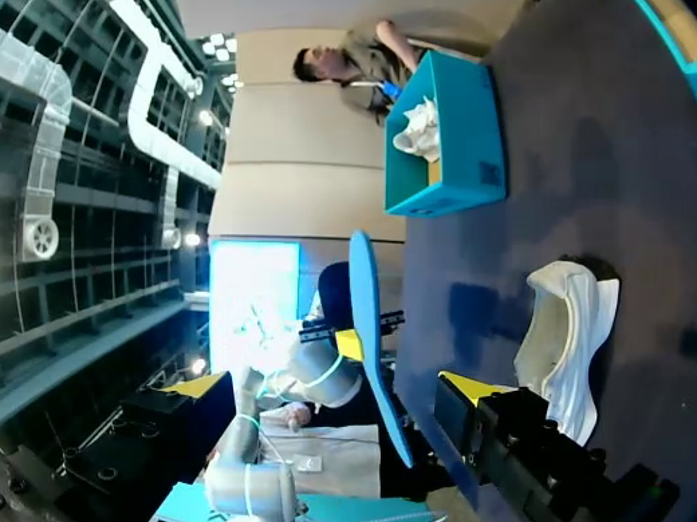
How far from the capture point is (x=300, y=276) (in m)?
2.00

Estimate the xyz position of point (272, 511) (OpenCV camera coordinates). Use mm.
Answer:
(-140, 484, 368)

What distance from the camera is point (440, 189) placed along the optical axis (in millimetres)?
462

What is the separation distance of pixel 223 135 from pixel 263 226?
5.29 metres

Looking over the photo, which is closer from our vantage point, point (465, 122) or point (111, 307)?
point (465, 122)

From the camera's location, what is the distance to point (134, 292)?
4526 mm

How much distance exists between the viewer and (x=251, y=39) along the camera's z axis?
1613 millimetres

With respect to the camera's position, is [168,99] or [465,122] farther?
[168,99]

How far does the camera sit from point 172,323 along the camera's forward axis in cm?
530.2

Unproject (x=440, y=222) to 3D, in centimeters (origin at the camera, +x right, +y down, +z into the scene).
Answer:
(25.3, -10.7, 74.7)

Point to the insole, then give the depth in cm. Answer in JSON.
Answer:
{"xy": [371, 347], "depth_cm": 23.3}

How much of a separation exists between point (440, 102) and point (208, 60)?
6360 mm

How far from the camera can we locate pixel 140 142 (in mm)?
3200

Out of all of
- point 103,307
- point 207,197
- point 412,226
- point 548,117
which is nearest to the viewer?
point 548,117

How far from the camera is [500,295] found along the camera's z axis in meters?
0.47

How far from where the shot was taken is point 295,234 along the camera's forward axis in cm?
202.7

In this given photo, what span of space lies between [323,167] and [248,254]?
36.85 inches

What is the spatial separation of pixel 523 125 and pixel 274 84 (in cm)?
239.8
